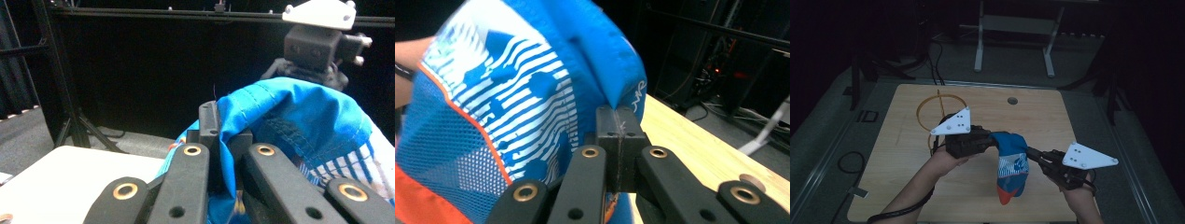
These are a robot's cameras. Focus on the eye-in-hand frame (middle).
Camera distance of the striped white panel @ [511, 102]? Answer in a sentence. -> Measured from the camera, the striped white panel @ [511, 102] is 108mm away.
need distance the point at [576, 90] to the point at [772, 129]
Answer in a sentence. -> Measured point to point, the point at [576, 90] and the point at [772, 129] are 1855mm apart.
Could you check if the point at [772, 129] is closer to the camera than 2300mm? Reply YES or NO. -> YES.
I want to know how far the point at [726, 89] is from the camera. Tell me briefly. -> The camera depth at the point at [726, 89] is 1784mm.
From where this photo was taken, how far away is the point at [631, 155]? Answer in a sentence. -> The distance from the camera to the point at [631, 155] is 82mm.
So how far away from us is the point at [766, 69] in this picture? Answer in a sentence. -> The z-distance from the camera to the point at [766, 69] is 1419mm.
